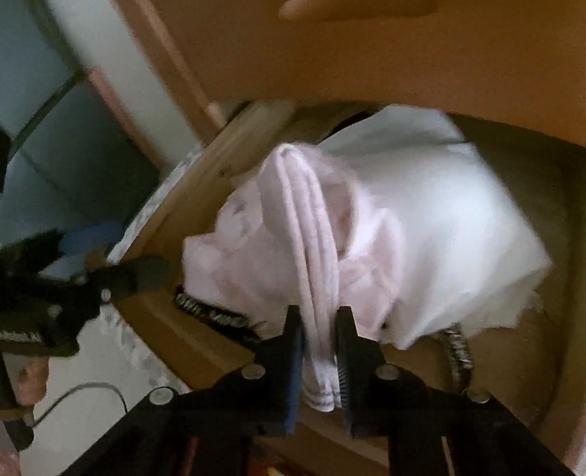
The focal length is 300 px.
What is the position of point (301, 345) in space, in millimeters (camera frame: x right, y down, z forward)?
(3, 38, 100)

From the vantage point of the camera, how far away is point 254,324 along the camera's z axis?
0.537 feet

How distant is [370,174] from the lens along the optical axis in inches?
7.31

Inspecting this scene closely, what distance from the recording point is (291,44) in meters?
0.17

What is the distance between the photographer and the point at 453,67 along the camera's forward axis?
0.13m

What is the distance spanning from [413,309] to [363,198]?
0.07 metres

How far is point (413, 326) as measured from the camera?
159 mm

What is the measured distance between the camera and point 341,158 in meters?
0.23

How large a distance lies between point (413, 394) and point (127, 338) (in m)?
0.59

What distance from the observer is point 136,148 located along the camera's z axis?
143.0 centimetres

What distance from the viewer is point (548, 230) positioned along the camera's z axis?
0.595ft

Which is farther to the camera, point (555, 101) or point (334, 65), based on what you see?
point (334, 65)

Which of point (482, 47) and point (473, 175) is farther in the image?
point (473, 175)

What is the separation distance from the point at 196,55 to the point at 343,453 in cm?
30.3

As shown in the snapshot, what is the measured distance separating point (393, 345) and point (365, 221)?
9.5cm

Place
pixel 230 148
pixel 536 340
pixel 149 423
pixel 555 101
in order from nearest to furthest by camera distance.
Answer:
1. pixel 149 423
2. pixel 555 101
3. pixel 536 340
4. pixel 230 148

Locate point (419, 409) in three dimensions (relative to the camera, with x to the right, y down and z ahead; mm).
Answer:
(30, 42, 59)

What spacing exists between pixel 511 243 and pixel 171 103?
121.2 centimetres

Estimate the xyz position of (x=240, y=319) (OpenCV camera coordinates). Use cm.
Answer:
(-3.0, 4.7, 16.6)

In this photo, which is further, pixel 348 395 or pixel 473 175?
pixel 473 175

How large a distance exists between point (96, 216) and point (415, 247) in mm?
1585

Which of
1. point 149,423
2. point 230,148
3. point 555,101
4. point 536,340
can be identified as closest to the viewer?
point 149,423

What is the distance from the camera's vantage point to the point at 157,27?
207mm
